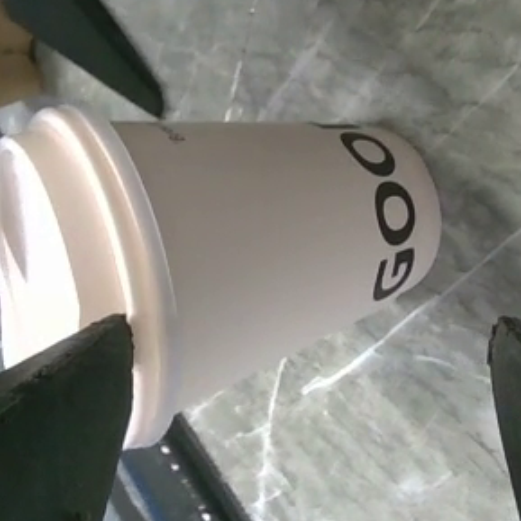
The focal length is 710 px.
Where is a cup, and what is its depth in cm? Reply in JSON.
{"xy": [242, 242], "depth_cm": 16.9}
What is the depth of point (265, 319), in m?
0.176
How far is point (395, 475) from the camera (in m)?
0.275
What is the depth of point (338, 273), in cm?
19.4
